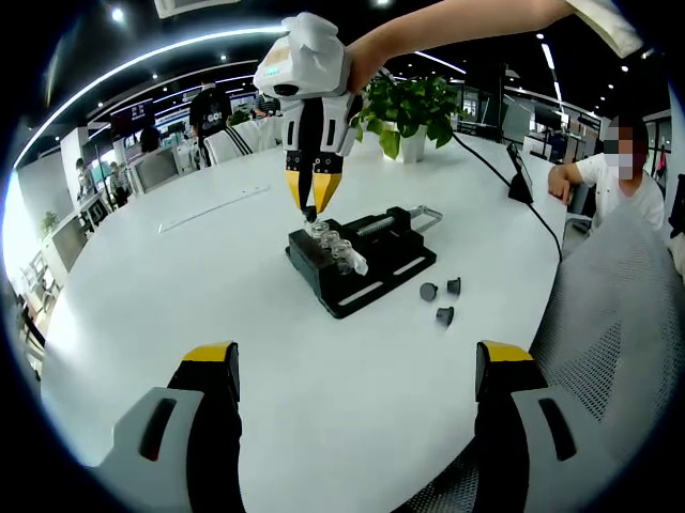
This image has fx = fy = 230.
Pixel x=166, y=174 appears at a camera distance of 136 centimeters.
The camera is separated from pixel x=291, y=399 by 14 centimeters.
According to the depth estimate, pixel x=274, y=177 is 59 centimeters from the camera.
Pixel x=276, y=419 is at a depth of 13 centimeters.
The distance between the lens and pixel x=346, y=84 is 17 centimeters.
